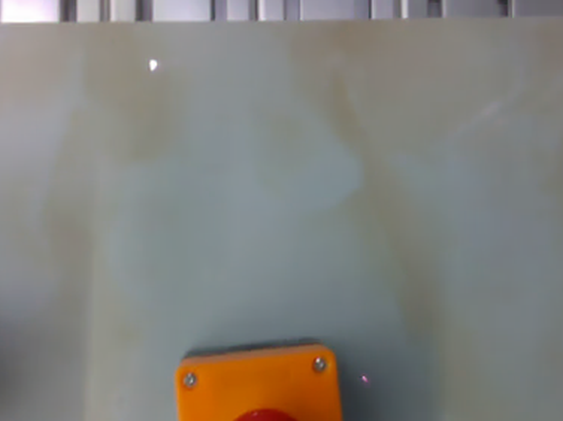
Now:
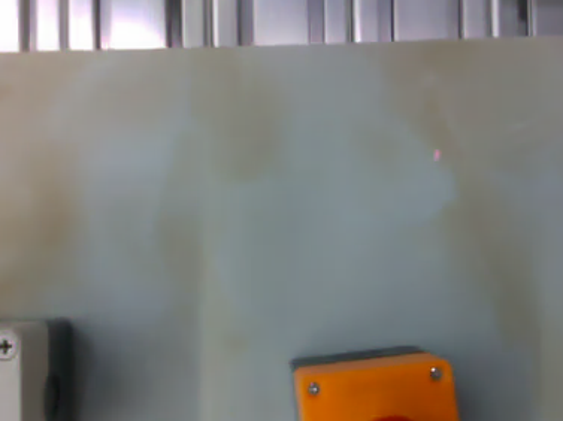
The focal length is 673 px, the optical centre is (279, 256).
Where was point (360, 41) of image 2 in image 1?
[265, 19]
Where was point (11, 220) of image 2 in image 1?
out of view
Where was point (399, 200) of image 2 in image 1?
[303, 187]
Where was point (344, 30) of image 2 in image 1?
[247, 8]
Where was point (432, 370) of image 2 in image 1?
[316, 362]
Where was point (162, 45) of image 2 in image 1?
[55, 19]
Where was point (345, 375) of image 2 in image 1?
[224, 366]
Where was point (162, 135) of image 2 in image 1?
[52, 113]
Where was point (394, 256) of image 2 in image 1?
[297, 244]
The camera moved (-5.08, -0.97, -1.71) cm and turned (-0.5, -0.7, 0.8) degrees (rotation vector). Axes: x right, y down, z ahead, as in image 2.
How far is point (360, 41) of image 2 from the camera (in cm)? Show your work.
Match in image 1: (265, 19)
Lens distortion: small
With the camera's turn undone = (265, 19) rotated by (0.5, 0.7, -0.8) degrees = (270, 13)
Disparity in x = 270 − 360 = -90 px
Pixels from centre = 270 − 279 = -9 px
Depth = (focal length × move right − pixels from centre × move ahead) / disparity = (673 × (-5.08) − (-9) × (-1.71)) / (-90) = (-3418.84 − 15.39) / (-90) = -3434.23 / (-90) = 38.2 cm
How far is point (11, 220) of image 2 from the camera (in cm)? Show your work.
Match in image 1: out of view, so can't triangulate
Depth ≈ 36.8 cm
